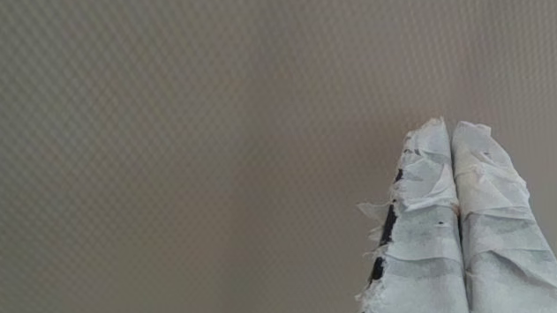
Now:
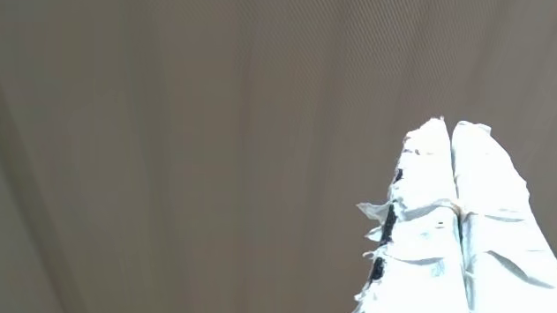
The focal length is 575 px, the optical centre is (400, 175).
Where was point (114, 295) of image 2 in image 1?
out of view
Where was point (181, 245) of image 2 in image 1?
out of view
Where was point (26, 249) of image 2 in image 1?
out of view
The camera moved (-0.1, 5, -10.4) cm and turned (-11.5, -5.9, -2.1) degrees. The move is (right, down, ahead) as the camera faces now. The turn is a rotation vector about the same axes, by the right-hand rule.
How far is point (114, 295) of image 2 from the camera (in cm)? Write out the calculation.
Same point in image 1: out of view, so can't triangulate
Estimated depth ≈ 37.3 cm
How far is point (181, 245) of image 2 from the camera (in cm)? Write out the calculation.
Same point in image 1: out of view, so can't triangulate
Estimated depth ≈ 36.1 cm
